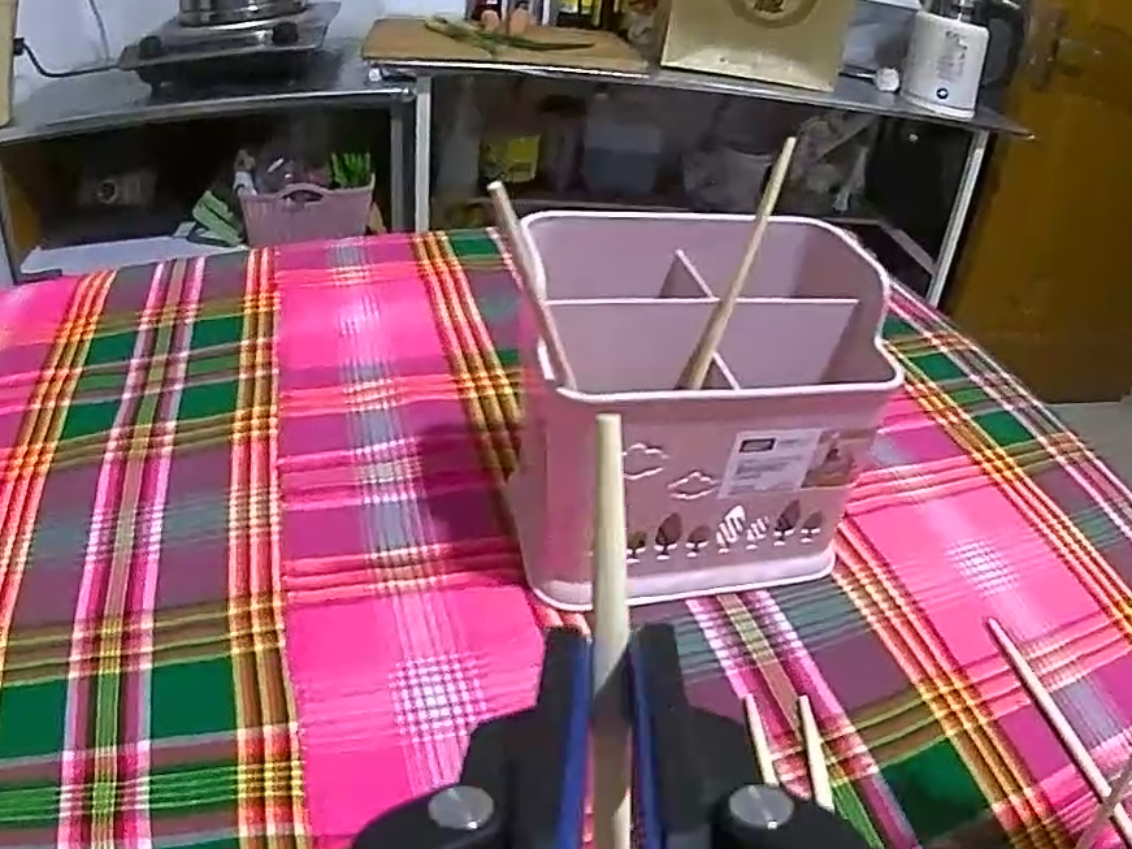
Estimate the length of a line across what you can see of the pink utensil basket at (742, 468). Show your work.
Physical span ~ 16.9 cm
Opposite edges: (701, 593), (711, 216)
Span in pixels = sqrt((711 - 701)**2 + (593 - 216)**2) = 377 px
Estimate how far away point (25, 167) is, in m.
1.023
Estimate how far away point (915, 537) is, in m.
0.394
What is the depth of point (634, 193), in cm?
158.6
